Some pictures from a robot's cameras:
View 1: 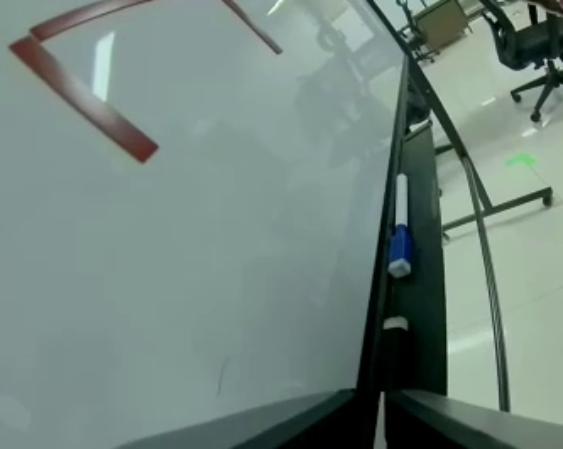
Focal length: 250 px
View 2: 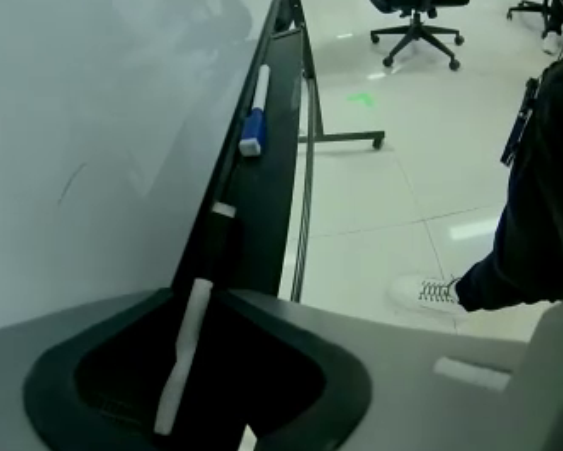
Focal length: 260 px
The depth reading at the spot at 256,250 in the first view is 11.4 cm.
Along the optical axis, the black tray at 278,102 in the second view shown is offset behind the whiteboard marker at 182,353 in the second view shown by 7.8 cm.
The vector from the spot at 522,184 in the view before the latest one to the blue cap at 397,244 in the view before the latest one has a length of 137.0 cm.
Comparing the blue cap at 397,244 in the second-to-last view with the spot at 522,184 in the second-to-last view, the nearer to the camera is the blue cap at 397,244 in the second-to-last view.
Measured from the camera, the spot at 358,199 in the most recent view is 112.9 cm away.
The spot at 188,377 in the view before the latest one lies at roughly 7.8 cm from the camera.
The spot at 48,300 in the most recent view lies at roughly 5.4 cm from the camera.
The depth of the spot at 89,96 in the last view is 5.8 cm.
